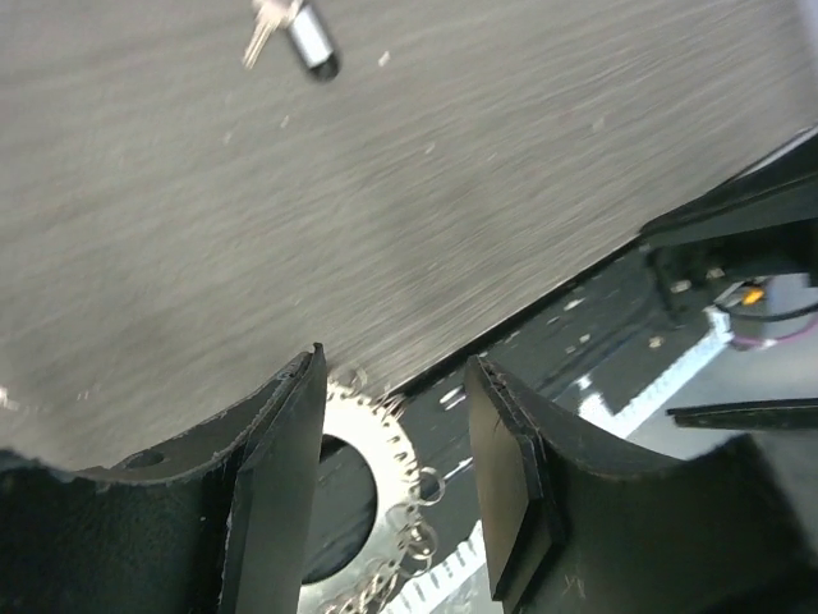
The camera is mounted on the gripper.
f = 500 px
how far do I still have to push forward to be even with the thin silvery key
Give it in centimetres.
22.7
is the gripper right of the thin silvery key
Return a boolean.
true
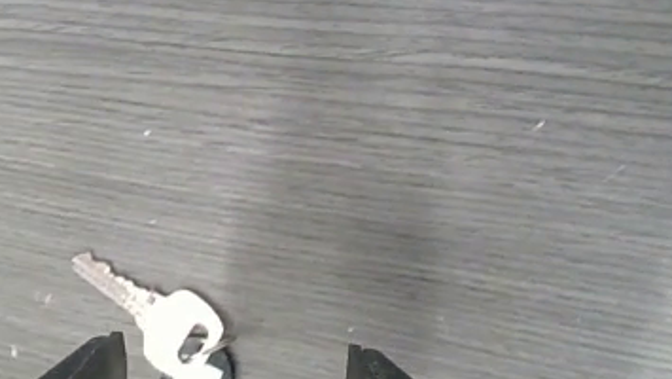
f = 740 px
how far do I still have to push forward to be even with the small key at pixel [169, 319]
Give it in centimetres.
4.9
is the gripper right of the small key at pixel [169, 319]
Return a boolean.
true
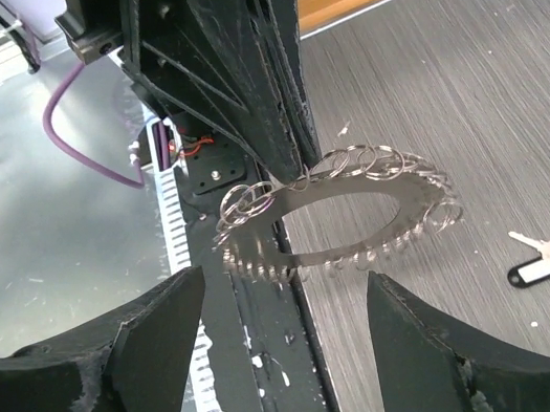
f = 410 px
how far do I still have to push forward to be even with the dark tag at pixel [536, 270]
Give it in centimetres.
12.9
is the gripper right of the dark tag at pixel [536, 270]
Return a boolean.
false
